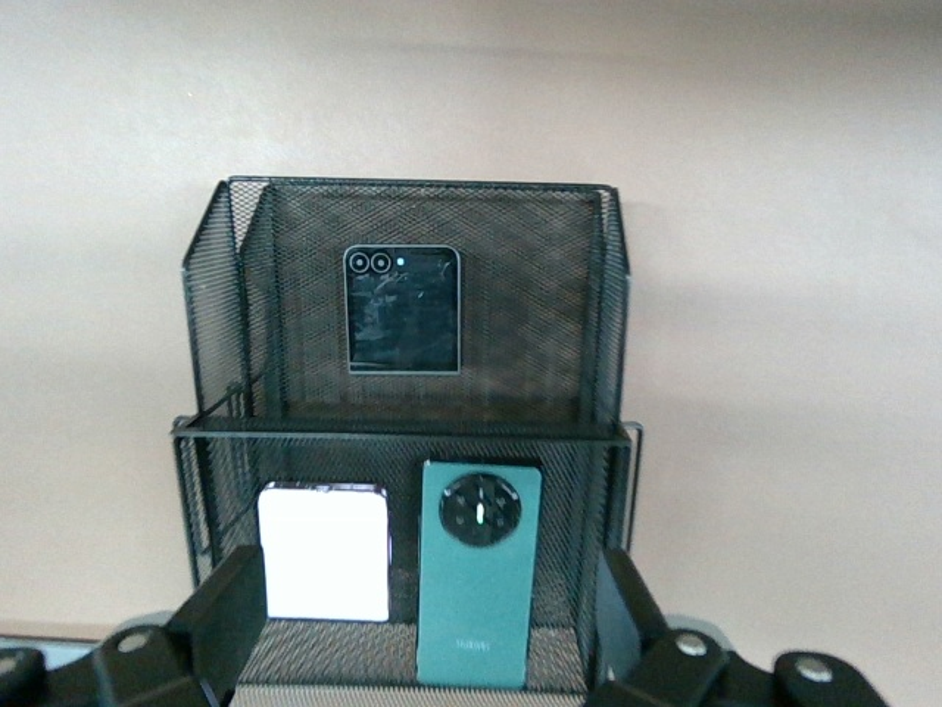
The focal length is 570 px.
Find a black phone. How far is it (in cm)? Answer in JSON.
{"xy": [404, 287], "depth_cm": 43.0}
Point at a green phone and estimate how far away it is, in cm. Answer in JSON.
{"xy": [479, 507], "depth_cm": 32.4}
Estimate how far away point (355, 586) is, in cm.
34.1
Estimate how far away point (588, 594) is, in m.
0.393
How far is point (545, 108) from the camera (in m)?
0.402
